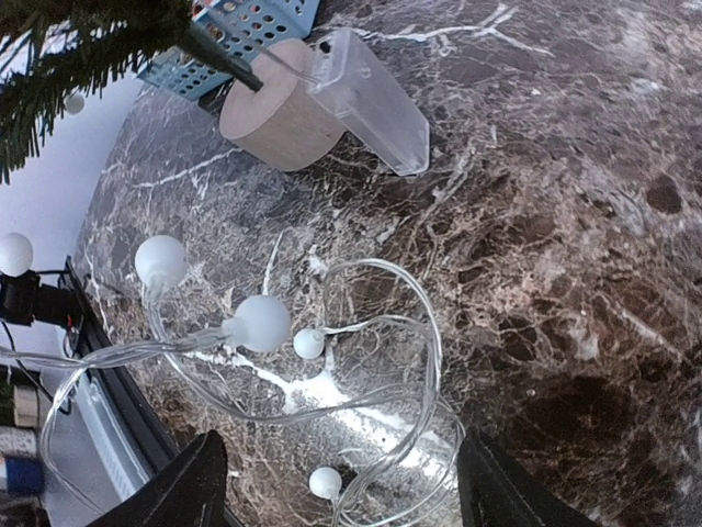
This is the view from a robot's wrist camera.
What's the z-distance of the point at x=395, y=289 from the camera?
A. 6.9 inches
B. 2.1 inches
C. 3.1 inches
D. 4.6 inches
Answer: A
What's the z-distance of the point at x=329, y=51 from the camera?
A. 5.2 inches
B. 1.1 inches
C. 2.4 inches
Answer: A
checking depth order, the point at x=384, y=53 or the point at x=475, y=289 nearer the camera?
A. the point at x=475, y=289
B. the point at x=384, y=53
Answer: A
Tell me the depth offset from the point at x=178, y=43 to the point at x=470, y=14.
A. 2.6 inches
B. 1.3 inches
C. 0.7 inches
Answer: B
Tell me how far into the scene the point at x=314, y=124 sits, measured from the camera.
A. 8.2 inches
B. 5.6 inches
Answer: A
What is the Euclidean distance between the point at x=178, y=43 and the point at x=395, y=289?
A. 1.1 inches
B. 2.0 inches
C. 3.6 inches
D. 6.5 inches
Answer: D
